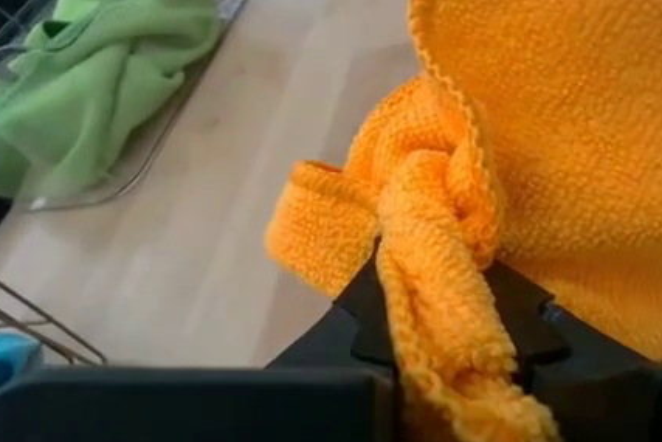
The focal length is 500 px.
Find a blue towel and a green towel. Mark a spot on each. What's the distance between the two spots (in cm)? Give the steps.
Blue towel: at (0, 355), depth: about 19.5 cm
Green towel: at (31, 129), depth: about 32.5 cm
Difference across the image: about 12.9 cm
Depth difference = 32.5 - 19.5 = 13.0 cm
Straight-line distance = sqrt(difference across the image^2 + depth difference^2) = sqrt(12.9^2 + 13.0^2) = 18.3 cm
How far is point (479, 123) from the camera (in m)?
0.09
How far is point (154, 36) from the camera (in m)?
0.37
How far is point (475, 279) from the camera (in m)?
0.07
